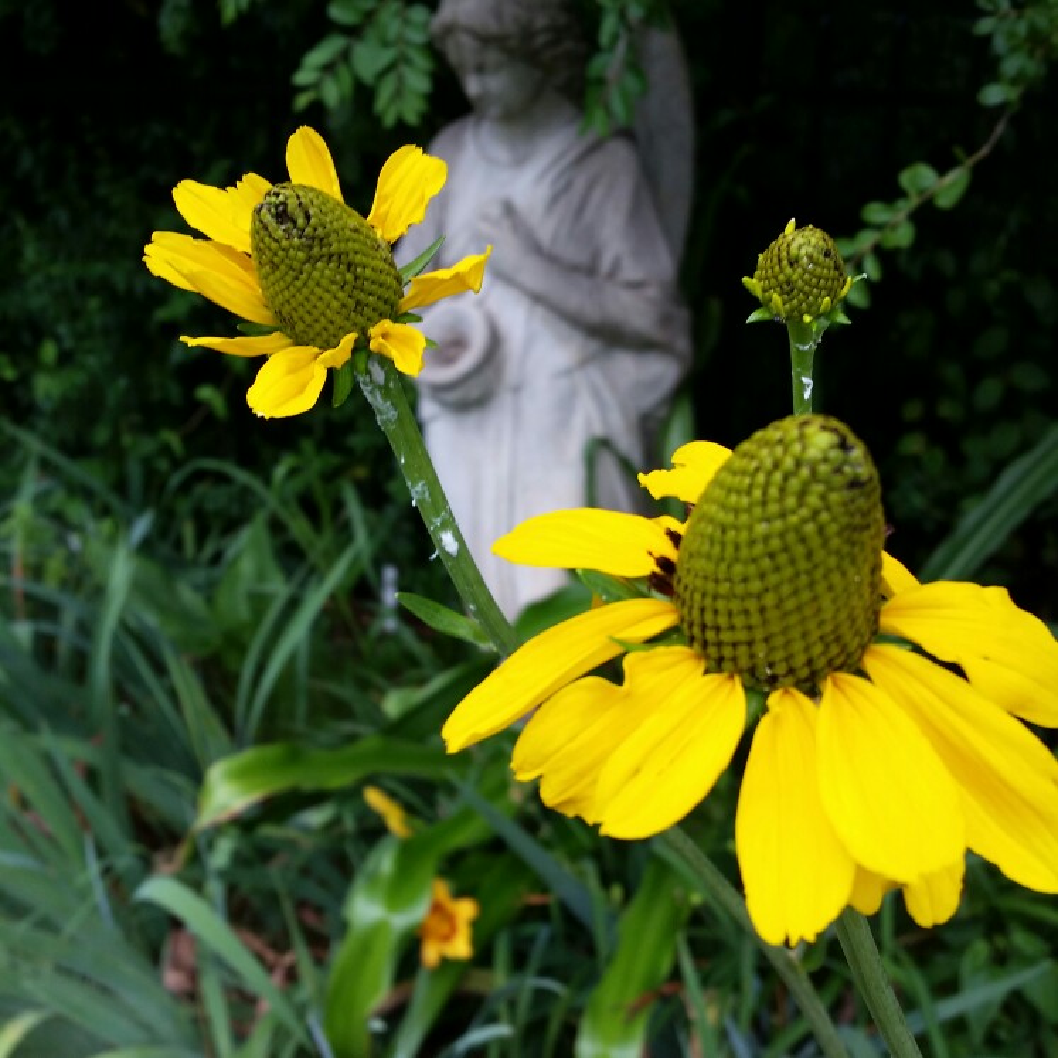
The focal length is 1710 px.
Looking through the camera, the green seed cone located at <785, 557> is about 29.2 centimeters away.
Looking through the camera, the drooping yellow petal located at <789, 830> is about 27.6 centimeters away.
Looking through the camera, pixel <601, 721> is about 29.6 centimeters away.
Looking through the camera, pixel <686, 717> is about 29.1 centimeters away.
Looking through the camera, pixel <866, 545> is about 29.3 centimeters away.
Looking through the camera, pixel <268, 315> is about 33.9 centimeters away.
